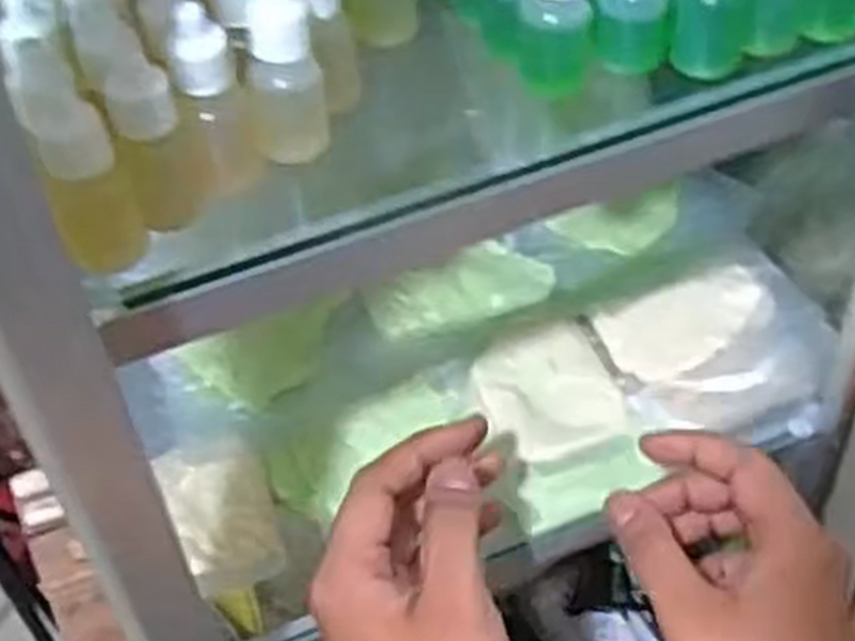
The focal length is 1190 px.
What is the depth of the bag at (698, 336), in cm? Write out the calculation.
Endpoints: (595, 339), (836, 339)
Physical span ≈ 11.7 cm
Apparent span = 836 − 595 = 241 px
Depth = focal length × physical span / apparent span = 1190 × 11.7 / 241 = 57.8 cm
